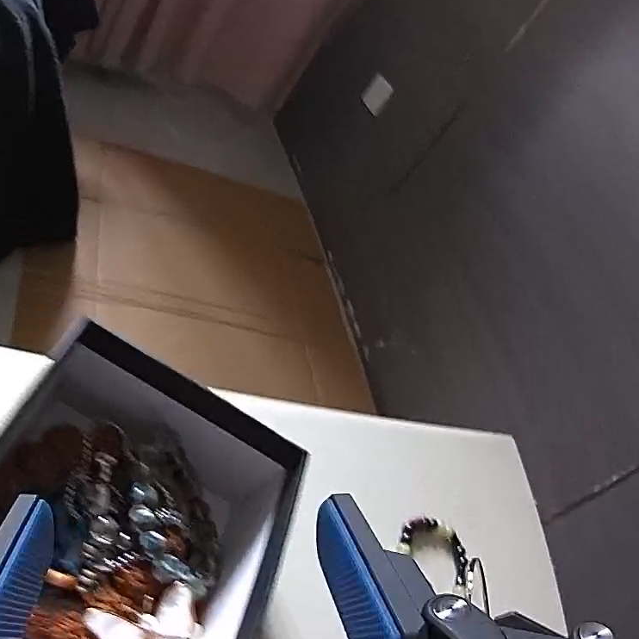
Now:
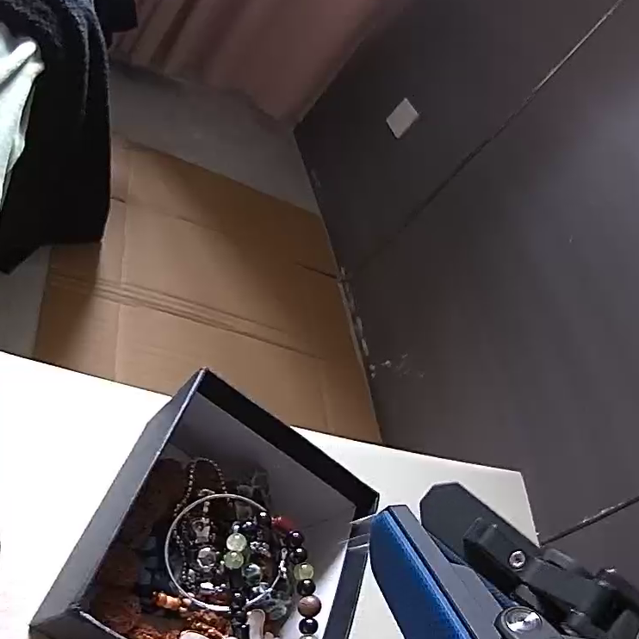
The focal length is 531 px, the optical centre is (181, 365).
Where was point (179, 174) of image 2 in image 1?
[155, 170]
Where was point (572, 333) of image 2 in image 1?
[566, 293]
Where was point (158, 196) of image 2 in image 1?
[134, 194]
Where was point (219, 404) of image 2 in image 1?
[110, 359]
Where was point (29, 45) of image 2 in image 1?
out of view
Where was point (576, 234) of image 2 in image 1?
[561, 191]
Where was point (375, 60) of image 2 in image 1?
[346, 41]
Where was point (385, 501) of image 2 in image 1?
[343, 471]
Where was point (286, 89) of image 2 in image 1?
[260, 78]
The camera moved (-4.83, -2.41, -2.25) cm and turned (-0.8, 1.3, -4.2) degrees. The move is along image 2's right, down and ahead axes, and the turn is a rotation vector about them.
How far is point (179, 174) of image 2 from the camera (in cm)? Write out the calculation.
Match in image 1: (155, 170)
Lens distortion: too large to triangulate
Depth by eye ≈ 118.9 cm
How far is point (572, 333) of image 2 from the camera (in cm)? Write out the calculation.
Match in image 1: (566, 293)
Lens distortion: too large to triangulate
Depth by eye ≈ 67.4 cm
